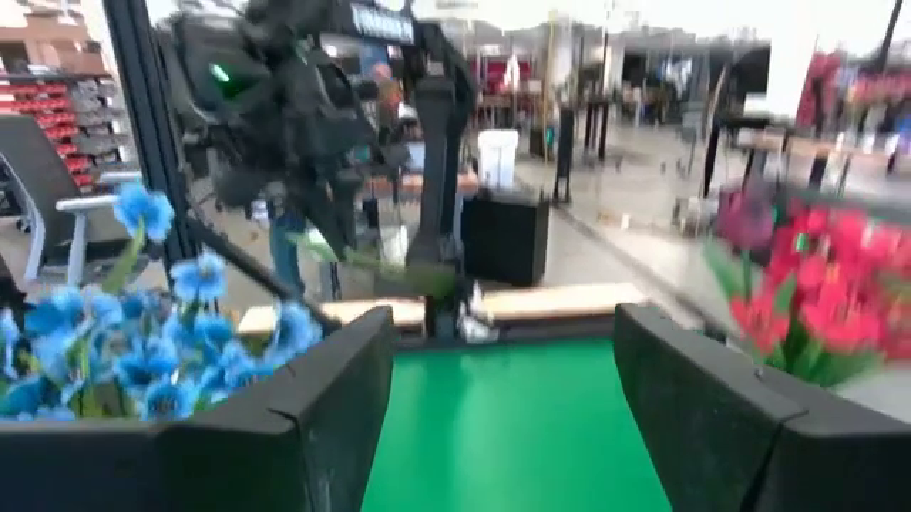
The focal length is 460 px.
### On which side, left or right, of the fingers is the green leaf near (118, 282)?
left

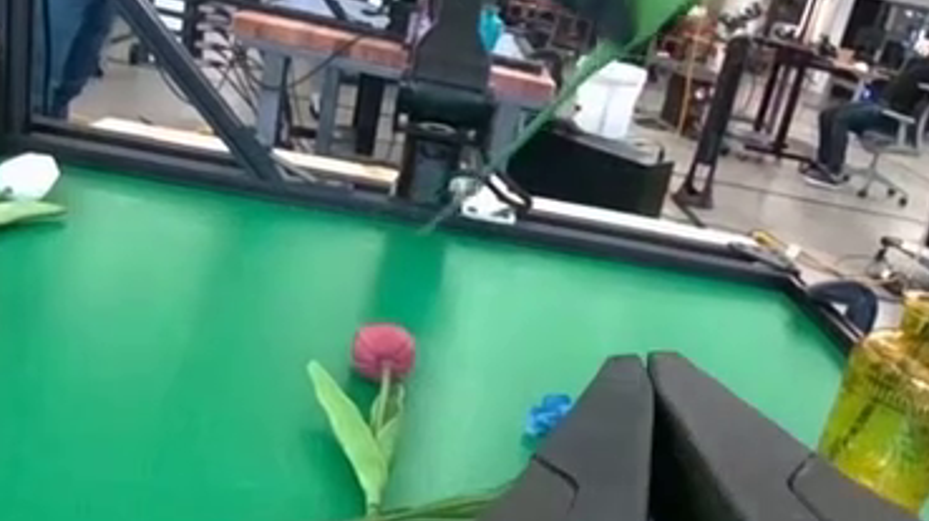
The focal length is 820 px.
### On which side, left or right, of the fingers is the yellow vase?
right

